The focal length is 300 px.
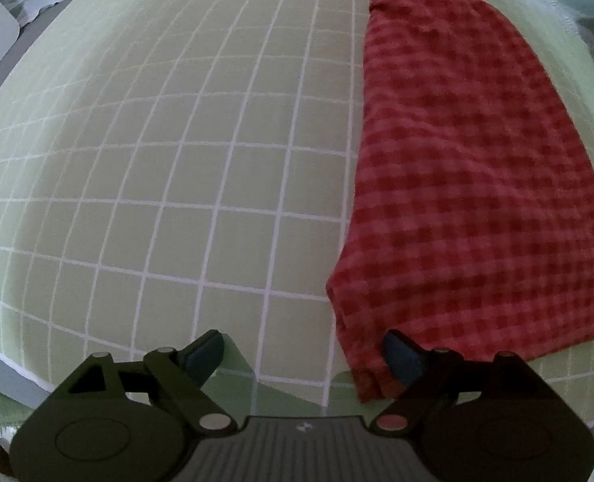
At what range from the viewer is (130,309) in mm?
132

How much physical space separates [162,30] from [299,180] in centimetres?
22.0

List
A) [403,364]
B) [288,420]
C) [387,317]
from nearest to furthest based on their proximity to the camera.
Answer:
[288,420] < [403,364] < [387,317]

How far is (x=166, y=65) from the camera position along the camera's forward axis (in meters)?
0.188

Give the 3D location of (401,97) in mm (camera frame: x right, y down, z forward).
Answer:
(60, -85, 153)

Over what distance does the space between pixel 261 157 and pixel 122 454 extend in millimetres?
146

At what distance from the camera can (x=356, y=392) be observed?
0.121 metres

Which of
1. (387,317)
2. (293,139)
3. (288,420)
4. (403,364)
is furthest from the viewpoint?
(293,139)

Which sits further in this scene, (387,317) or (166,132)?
(166,132)

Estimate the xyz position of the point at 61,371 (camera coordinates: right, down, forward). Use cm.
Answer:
(-14.1, 7.3, 12.2)

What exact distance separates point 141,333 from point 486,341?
0.175 metres

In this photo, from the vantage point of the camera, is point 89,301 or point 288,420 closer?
point 288,420

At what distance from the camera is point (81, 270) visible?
13.9 cm

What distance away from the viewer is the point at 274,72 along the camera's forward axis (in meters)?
0.178

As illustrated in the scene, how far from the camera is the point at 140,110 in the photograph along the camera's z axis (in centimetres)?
17.3

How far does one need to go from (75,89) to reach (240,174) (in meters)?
0.209

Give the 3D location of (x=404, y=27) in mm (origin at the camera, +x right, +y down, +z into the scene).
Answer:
(76, -156, 164)

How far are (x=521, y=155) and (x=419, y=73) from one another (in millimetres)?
82

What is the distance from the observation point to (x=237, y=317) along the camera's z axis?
0.131m

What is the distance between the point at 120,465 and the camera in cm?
3.7

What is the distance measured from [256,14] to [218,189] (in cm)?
18.3

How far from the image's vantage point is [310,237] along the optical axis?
14.2 cm
